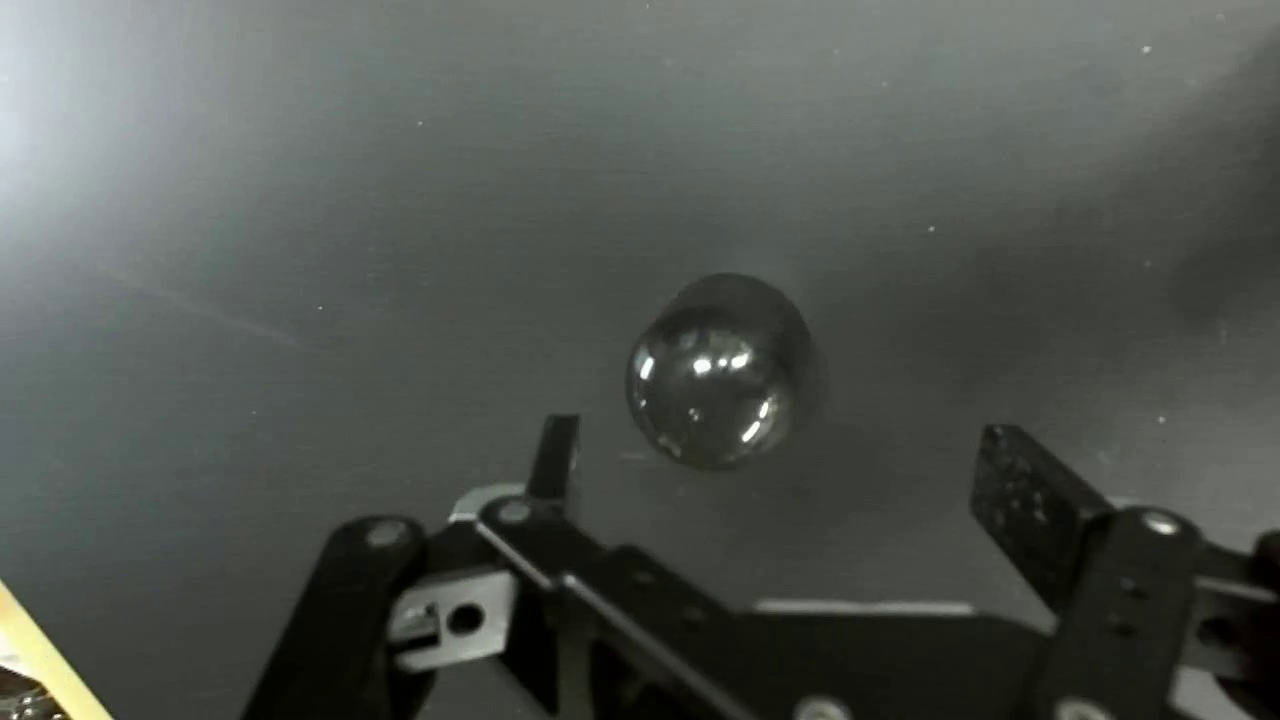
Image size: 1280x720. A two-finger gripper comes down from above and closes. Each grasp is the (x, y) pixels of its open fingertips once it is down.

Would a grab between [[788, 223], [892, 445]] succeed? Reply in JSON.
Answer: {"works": false, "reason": "misses"}

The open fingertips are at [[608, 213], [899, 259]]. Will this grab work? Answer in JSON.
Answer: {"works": false, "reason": "misses"}

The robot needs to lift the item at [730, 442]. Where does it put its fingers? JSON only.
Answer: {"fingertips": [[616, 314], [822, 426]]}

